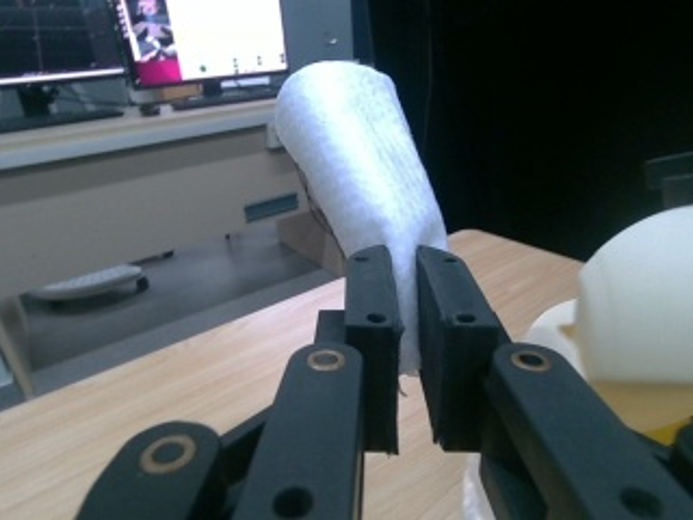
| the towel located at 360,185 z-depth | 3.9 in. |
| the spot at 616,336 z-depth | 6.8 in. |
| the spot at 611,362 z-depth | 6.8 in. |
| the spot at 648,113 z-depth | 43.4 in. |
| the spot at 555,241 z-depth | 57.1 in. |
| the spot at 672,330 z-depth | 6.5 in. |
